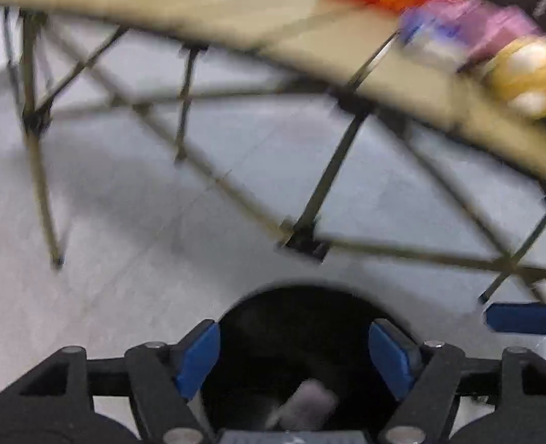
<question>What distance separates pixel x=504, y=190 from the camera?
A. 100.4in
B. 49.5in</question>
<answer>B</answer>
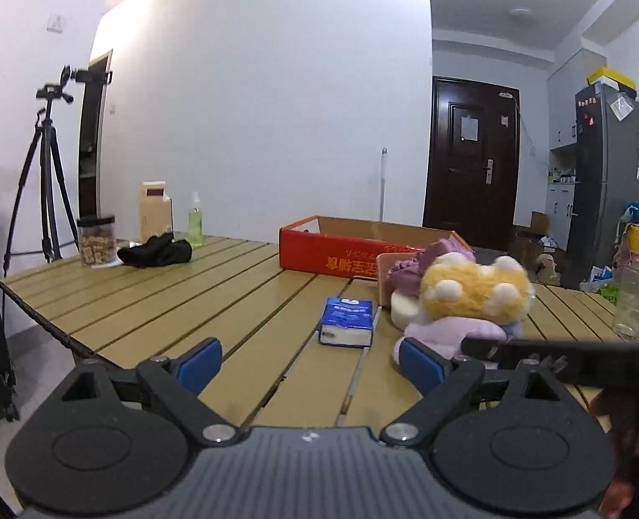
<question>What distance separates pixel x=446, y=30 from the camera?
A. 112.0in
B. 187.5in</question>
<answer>A</answer>
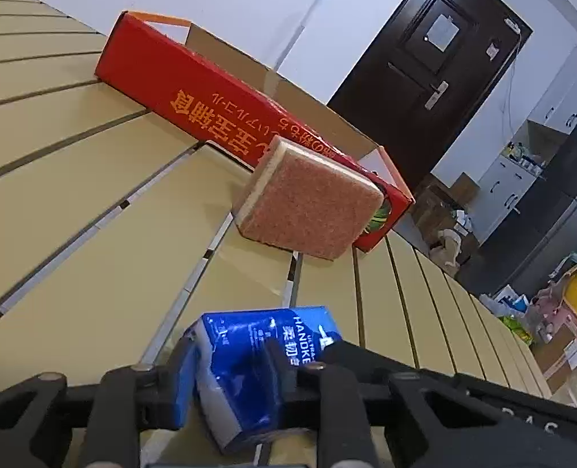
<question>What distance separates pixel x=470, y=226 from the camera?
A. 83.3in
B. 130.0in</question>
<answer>B</answer>
